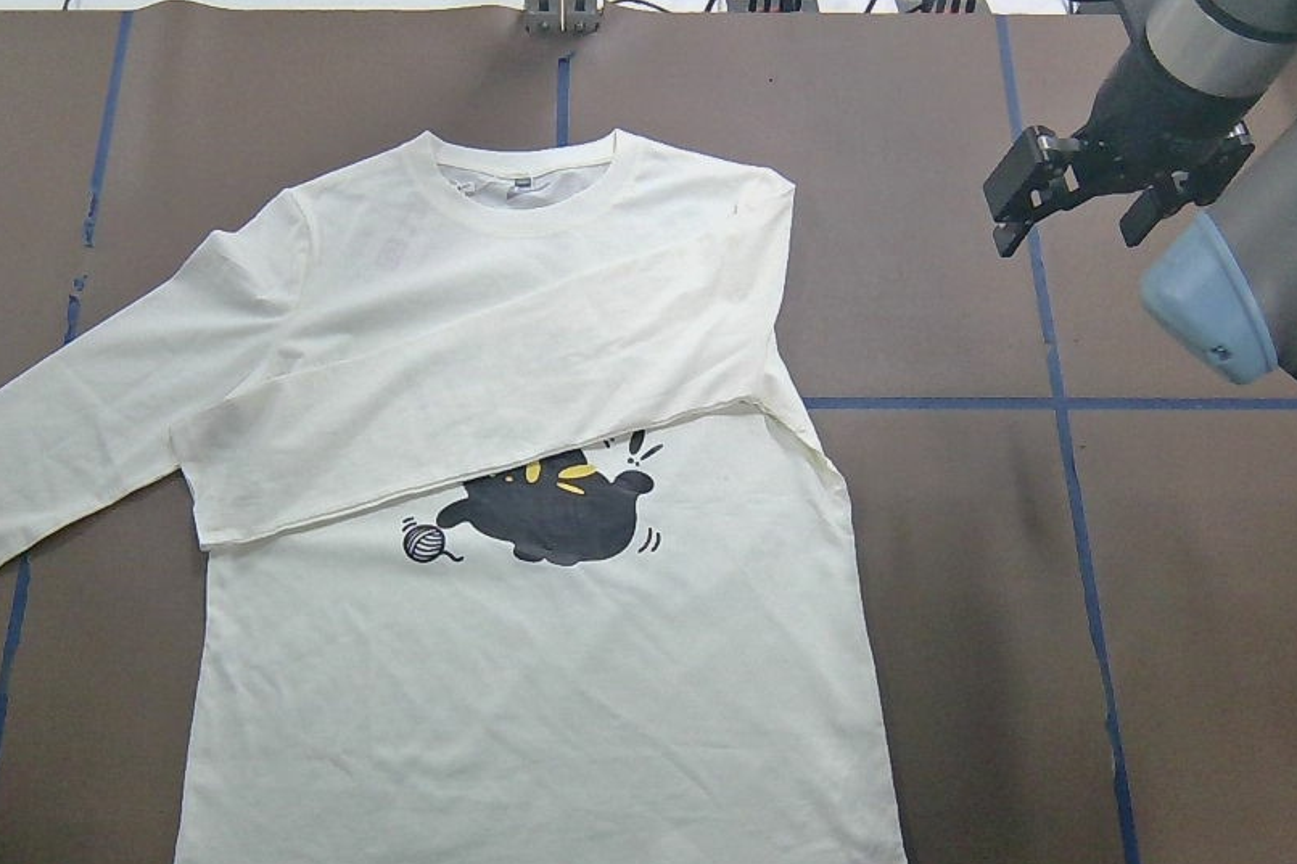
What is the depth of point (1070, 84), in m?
1.021
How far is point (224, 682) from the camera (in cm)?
81.6
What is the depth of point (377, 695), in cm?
81.0
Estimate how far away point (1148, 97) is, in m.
0.609
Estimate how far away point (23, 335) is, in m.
0.914
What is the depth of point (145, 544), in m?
0.855
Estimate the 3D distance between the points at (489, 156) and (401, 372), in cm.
22.3
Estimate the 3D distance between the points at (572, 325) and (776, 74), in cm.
32.6
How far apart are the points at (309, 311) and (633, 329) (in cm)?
26.3
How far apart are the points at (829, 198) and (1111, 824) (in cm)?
55.2
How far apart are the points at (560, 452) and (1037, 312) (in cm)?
41.6
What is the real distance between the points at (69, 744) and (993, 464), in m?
0.721
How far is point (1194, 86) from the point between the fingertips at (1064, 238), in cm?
17.6
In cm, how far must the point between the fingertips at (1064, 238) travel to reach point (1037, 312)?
17.7
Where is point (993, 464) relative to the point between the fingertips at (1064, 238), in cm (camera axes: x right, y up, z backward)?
-0.4, -14.5, -12.2
